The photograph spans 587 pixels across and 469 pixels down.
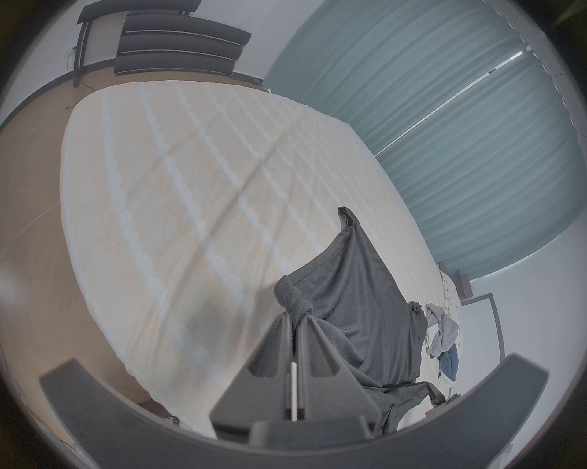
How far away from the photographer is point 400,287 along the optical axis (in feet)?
1.361

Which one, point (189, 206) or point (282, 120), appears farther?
point (282, 120)

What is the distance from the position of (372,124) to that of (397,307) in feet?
4.923

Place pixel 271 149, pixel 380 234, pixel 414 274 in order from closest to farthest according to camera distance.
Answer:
pixel 271 149 < pixel 380 234 < pixel 414 274

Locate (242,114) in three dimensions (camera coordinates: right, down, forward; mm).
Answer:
(-114, -274, 299)

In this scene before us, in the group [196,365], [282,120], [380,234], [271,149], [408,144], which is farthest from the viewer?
[408,144]

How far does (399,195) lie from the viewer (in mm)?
1019

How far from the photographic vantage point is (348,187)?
449mm

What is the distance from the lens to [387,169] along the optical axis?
4.151 feet

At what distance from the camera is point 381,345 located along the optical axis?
0.257 m

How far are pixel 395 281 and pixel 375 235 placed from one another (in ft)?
0.489

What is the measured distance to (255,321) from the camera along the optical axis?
0.162 metres

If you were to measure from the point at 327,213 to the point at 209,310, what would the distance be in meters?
0.274

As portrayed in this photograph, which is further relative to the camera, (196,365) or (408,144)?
(408,144)

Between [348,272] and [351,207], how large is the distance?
0.199m

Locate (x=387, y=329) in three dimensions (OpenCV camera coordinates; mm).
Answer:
(213, 214, 288)

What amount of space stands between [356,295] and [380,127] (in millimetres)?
1518

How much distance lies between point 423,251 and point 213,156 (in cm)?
118.0

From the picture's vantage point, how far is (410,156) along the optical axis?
1095mm

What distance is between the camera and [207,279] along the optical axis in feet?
0.498

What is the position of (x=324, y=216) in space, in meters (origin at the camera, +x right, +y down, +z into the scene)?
(0.064, -0.036, 0.317)

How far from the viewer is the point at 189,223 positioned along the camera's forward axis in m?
0.161

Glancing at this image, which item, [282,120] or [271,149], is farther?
[282,120]
